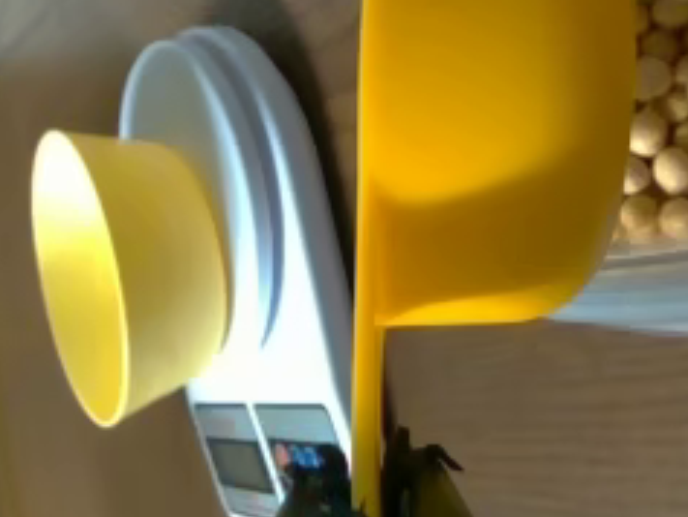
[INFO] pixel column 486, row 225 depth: 100 millimetres
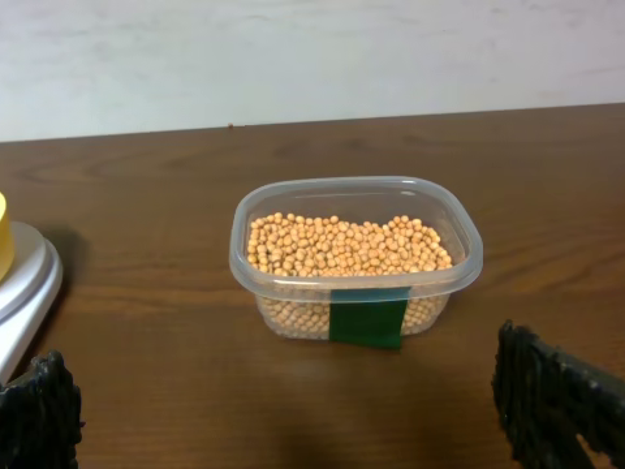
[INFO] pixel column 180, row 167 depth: 505 millimetres
